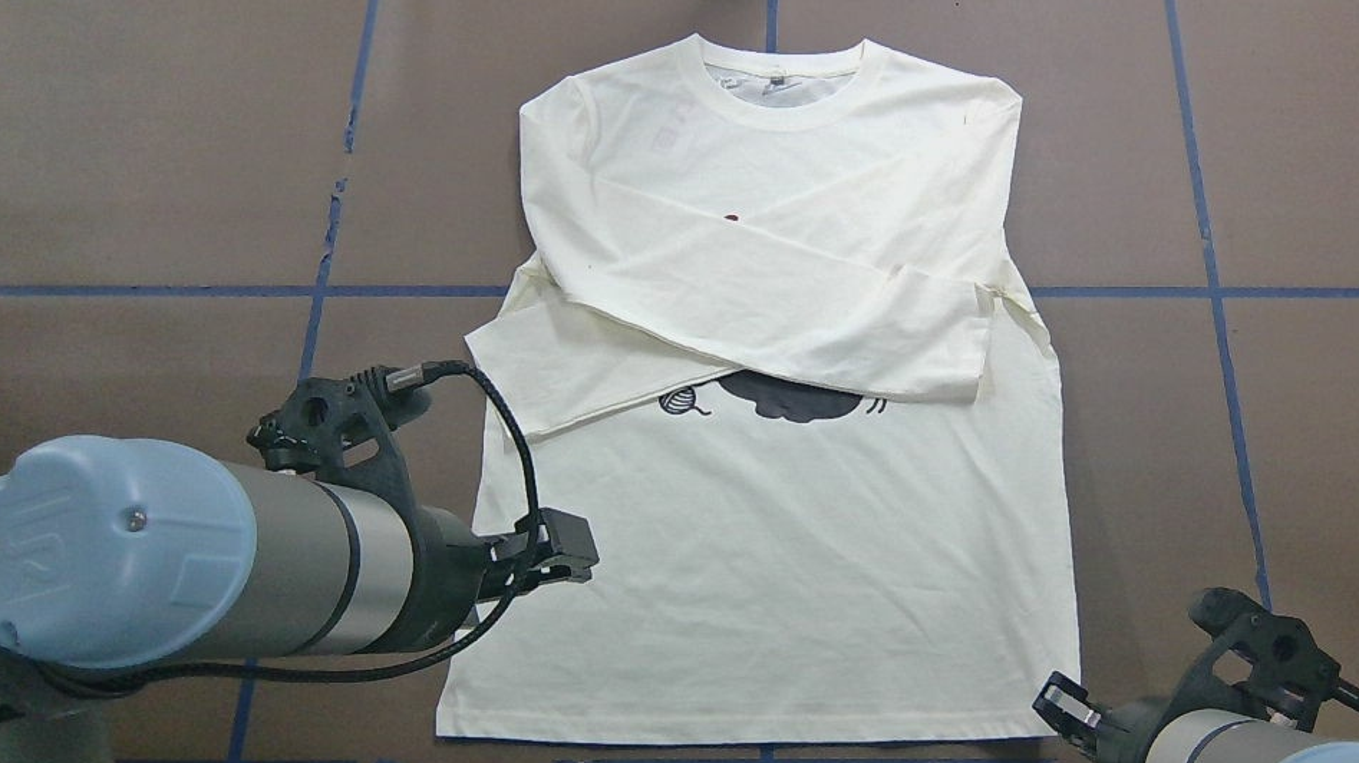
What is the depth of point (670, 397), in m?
0.859
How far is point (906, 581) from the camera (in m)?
0.805
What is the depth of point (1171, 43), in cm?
99.9
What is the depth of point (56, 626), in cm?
31.1
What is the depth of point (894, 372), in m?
0.862
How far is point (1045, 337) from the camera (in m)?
0.881
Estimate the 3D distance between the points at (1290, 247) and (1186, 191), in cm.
10.8
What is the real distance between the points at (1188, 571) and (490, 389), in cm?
60.1
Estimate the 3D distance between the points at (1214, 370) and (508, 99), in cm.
70.4
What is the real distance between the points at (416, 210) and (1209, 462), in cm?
74.1
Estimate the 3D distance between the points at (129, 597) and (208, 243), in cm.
71.0
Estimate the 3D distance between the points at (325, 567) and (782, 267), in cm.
56.9
